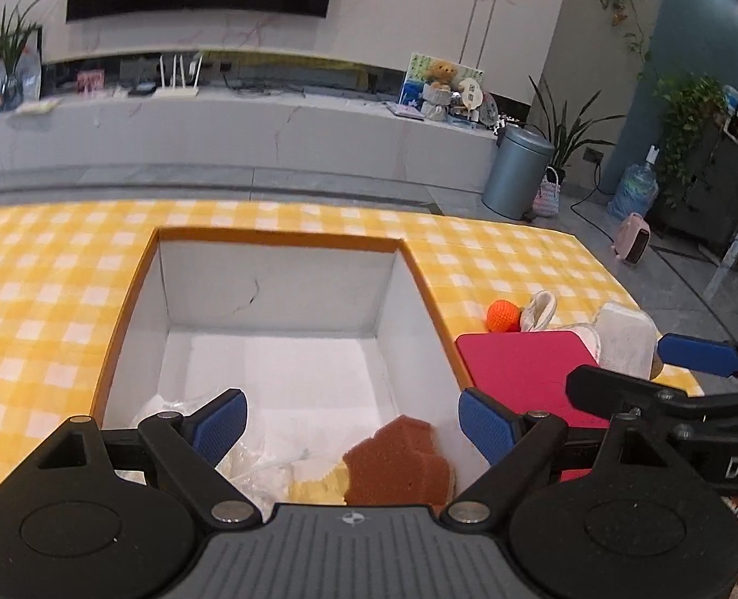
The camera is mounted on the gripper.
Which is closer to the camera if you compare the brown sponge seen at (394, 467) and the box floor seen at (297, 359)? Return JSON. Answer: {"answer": "brown sponge"}
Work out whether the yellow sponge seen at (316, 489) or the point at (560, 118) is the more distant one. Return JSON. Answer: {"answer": "point at (560, 118)"}
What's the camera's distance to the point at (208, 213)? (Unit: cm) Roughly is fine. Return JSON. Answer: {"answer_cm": 53}
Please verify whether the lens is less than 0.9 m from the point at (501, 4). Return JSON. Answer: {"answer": false}
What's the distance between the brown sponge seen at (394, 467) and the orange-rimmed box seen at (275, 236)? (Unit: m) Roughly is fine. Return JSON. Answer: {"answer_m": 0.20}
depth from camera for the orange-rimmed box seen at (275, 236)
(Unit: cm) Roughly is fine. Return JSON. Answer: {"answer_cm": 32}
